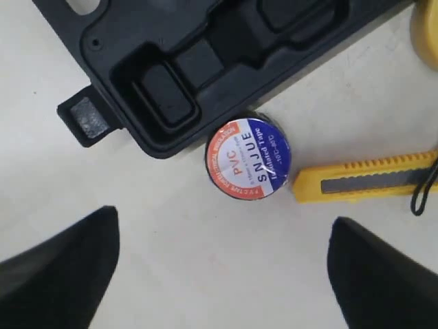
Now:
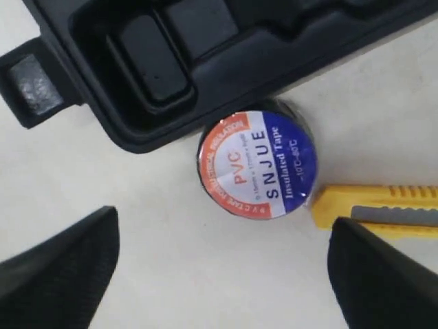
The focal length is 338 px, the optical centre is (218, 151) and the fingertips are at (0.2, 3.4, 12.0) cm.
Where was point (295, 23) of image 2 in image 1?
[260, 57]
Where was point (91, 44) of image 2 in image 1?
[124, 87]
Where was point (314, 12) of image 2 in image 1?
[271, 49]
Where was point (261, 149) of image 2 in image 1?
[250, 146]
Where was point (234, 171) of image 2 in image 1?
[233, 165]
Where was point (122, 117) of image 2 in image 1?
[149, 135]
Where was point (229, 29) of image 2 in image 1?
[217, 66]
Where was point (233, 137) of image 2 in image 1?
[229, 139]
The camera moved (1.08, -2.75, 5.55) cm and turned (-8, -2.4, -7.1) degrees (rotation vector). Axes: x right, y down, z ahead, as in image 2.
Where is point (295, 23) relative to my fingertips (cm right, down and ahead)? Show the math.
Match in image 1: (260, 57)
Lens distortion: small
Corrected for the turn = (260, 57) rotated by (8, 2.4, 7.1) degrees = (292, 10)
Disparity in y = 10 - 23 = -13 px
Pixels from centre = 10 - 151 = -141 px
Depth = (focal length × move down - pixels from centre × move ahead) / disparity = (338 × (-2.75) - (-141) × 5.55) / (-13) = (-929.5 - (-782.55)) / (-13) = -146.95 / (-13) = 11.3 cm
Right of the camera = (x - centre x) × depth / focal length = (295 - 218) × 11.3 / 338 = 2.6 cm
Down from the camera = (y - centre y) × depth / focal length = (23 - 151) × 11.3 / 338 = -4.3 cm
From the fingertips = (right, down, depth) - fingertips = (2.6, -4.3, 11.3) - (0.2, 3.4, 12.0) = (2.4, -7.7, -0.7) cm
If I closed now, would that point be between the fingertips? no
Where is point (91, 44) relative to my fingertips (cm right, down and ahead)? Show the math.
Match in image 1: (124, 87)
Lens distortion: small
Corrected for the turn = (124, 87) rotated by (8, 2.4, 7.1) degrees = (147, 27)
Disparity in x = 147 - 91 = 56 px
Pixels from centre = 147 - 218 = -71 px
Depth = (focal length × move right - pixels from centre × move ahead) / disparity = (338 × 1.08 - (-71) × 5.55) / 56 = (365.04 - (-394.05)) / 56 = 759.09 / 56 = 13.6 cm
Right of the camera ≈ -5.0 cm
Down from the camera ≈ -4.2 cm
From the fingertips = (right, down, depth) - fingertips = (-5.0, -4.2, 13.6) - (0.2, 3.4, 12.0) = (-5.2, -7.6, 1.6) cm
If I closed now, would that point be between the fingertips? no
